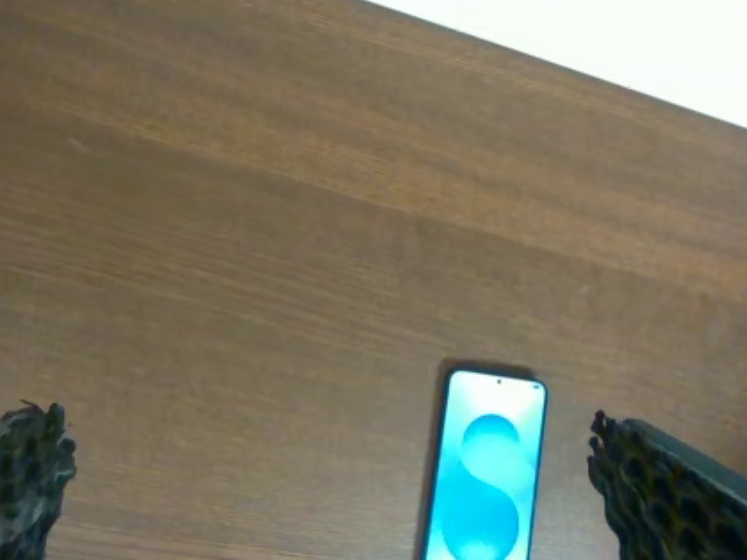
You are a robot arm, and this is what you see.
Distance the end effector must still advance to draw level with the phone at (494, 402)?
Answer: 248mm
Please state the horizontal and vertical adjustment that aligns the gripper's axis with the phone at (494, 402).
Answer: right 107mm, then down 212mm
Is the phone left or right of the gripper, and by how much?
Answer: right 107mm
